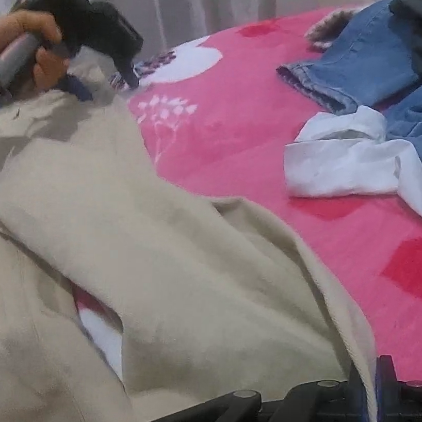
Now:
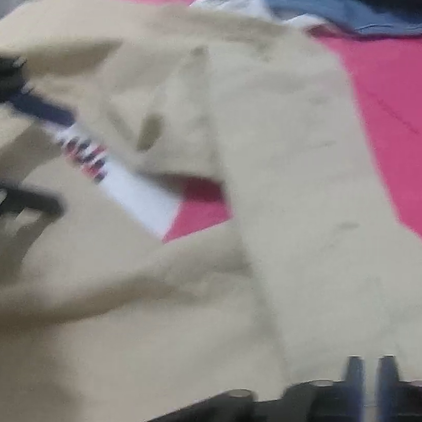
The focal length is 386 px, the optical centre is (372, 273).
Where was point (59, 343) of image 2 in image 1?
out of view
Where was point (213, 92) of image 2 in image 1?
out of view
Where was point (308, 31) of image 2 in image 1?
out of view
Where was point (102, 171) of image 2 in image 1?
out of view
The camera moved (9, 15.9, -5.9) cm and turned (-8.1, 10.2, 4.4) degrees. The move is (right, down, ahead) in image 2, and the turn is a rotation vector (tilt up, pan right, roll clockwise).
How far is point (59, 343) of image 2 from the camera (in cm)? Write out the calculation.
Same point in image 1: out of view, so can't triangulate
Depth ≈ 14.4 cm
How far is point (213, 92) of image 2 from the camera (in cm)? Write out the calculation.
Same point in image 1: out of view, so can't triangulate
Depth ≈ 19.1 cm
